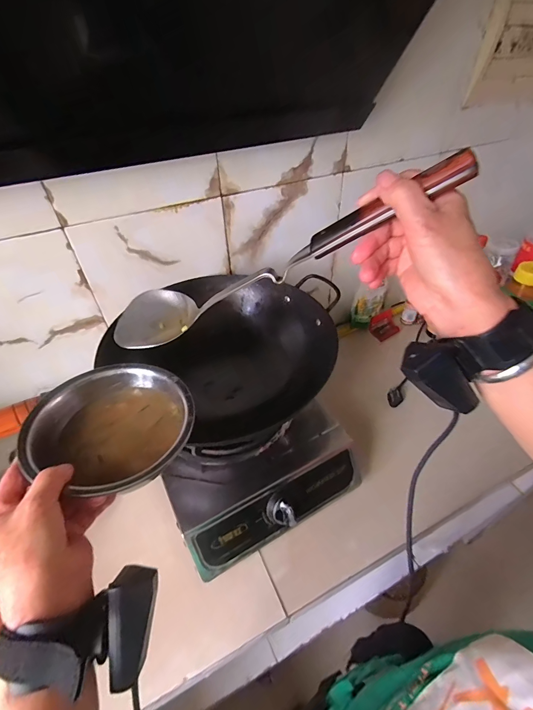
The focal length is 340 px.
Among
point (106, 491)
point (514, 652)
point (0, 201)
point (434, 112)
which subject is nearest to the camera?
point (514, 652)

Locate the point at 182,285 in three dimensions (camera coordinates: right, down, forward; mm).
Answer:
(-160, -133, 647)

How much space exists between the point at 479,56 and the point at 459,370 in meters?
0.694

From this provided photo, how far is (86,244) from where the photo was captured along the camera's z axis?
523 millimetres

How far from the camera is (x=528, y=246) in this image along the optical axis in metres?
0.771

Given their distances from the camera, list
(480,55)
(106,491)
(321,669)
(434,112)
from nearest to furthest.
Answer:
(106,491) < (480,55) < (434,112) < (321,669)

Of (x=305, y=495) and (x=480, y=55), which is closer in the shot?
(x=305, y=495)

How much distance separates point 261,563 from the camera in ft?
1.675

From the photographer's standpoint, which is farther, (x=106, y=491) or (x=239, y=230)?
(x=239, y=230)

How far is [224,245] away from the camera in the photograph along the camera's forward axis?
2.056 feet

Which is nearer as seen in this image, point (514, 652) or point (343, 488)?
point (514, 652)

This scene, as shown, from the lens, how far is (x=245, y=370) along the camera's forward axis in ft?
1.922

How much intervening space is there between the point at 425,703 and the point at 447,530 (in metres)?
0.713

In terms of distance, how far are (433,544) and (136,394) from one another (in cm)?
82.2

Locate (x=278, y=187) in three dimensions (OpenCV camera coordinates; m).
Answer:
(0.022, -0.301, 0.608)

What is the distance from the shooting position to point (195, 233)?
1.945 ft

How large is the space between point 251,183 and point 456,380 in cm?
48.3

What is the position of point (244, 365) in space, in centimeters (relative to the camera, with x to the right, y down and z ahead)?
(-3.9, 1.8, 59.7)

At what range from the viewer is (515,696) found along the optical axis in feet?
0.641

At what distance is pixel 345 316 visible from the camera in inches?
33.41

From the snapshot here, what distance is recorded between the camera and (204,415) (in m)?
0.541

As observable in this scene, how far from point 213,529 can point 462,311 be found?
0.415 metres

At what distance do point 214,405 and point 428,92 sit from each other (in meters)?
0.808
